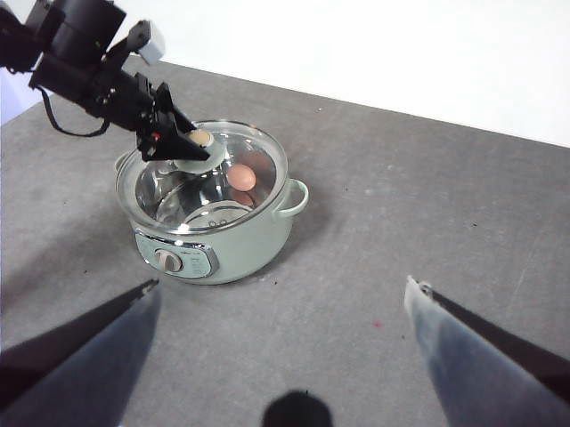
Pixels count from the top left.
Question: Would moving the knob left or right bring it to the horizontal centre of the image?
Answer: Right.

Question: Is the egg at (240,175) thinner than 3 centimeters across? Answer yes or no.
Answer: No.

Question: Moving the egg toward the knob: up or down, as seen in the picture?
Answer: Down.

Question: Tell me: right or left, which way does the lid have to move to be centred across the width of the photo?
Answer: Right.

